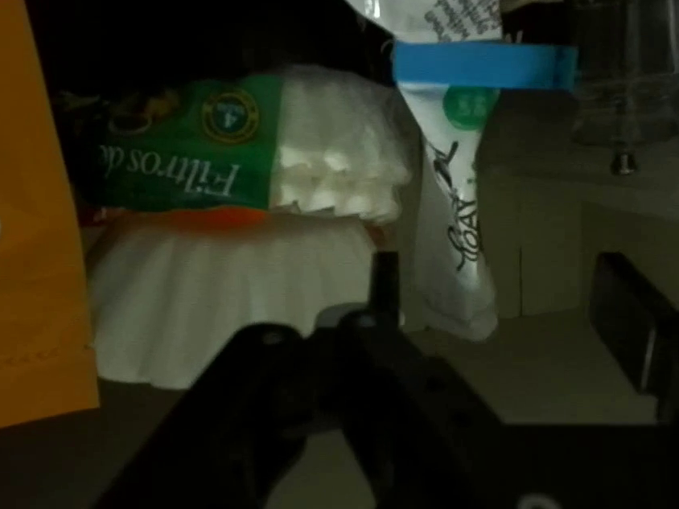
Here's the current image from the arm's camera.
Input: What's the biggest dimension of the blue clip? Roughly is fine.
Output: Approx. 63 mm
Input: Measure the width of the blue clip from the image. Roughly is fine.
Output: Approx. 15 mm
